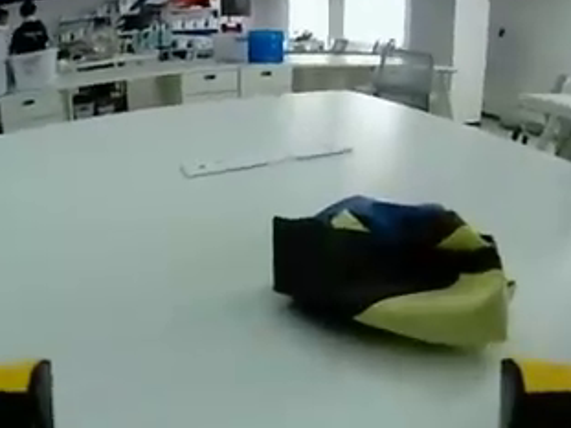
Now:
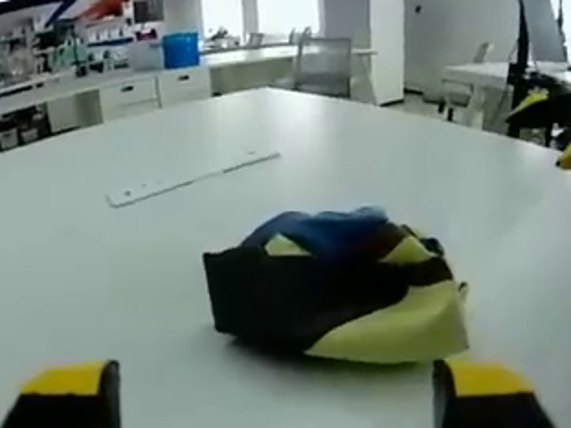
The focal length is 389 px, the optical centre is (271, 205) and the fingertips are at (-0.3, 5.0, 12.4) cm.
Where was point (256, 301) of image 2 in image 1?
[317, 267]
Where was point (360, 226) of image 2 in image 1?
[420, 212]
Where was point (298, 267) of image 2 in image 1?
[359, 241]
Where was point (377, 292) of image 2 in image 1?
[430, 275]
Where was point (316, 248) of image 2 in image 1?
[377, 227]
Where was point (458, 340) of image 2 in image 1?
[499, 330]
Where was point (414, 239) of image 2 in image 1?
[470, 229]
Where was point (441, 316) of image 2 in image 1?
[487, 303]
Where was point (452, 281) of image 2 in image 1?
[501, 273]
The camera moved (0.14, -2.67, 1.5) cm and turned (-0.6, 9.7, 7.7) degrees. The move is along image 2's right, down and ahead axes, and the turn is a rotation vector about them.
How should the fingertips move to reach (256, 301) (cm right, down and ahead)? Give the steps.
Same point in image 1: (317, 267)
Lens distortion: small
Without the rotation = (317, 267) rotated by (0.6, -9.7, -7.7) degrees = (259, 260)
Disparity in y = 260 − 301 = -41 px
Pixels from centre = 260 − 205 = 55 px
Depth = (focal length × move down − pixels from centre × move ahead) / disparity = (389 × (-2.67) − 55 × 1.5) / (-41) = (-1038.63 − 82.5) / (-41) = -1121.13 / (-41) = 27.3 cm
Right of the camera ≈ -1.0 cm
Down from the camera ≈ 6.9 cm
Offset = (right, down, depth) − fingertips = (-1.0, 6.9, 27.3) − (-0.3, 5.0, 12.4) = (-0.7, 1.9, 14.9) cm
Between the fingers? no
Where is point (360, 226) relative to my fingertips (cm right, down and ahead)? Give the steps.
Same point in image 1: (420, 212)
Lens distortion: small
Without the rotation = (420, 212) rotated by (0.6, -9.7, -7.7) degrees = (348, 193)
Disparity in y = 193 − 226 = -33 px
Pixels from centre = 193 − 205 = -12 px
Depth = (focal length × move down − pixels from centre × move ahead) / disparity = (389 × (-2.67) − (-12) × 1.5) / (-33) = (-1038.63 − (-18)) / (-33) = -1020.63 / (-33) = 30.9 cm
Right of the camera = (x − centre x) × depth / focal length = (360 − 271) × 30.9 / 389 = 7.1 cm
Down from the camera = (y − centre y) × depth / focal length = (226 − 205) × 30.9 / 389 = 1.7 cm
Offset = (right, down, depth) − fingertips = (7.1, 1.7, 30.9) − (-0.3, 5.0, 12.4) = (7.4, -3.3, 18.5) cm
Between the fingers? no
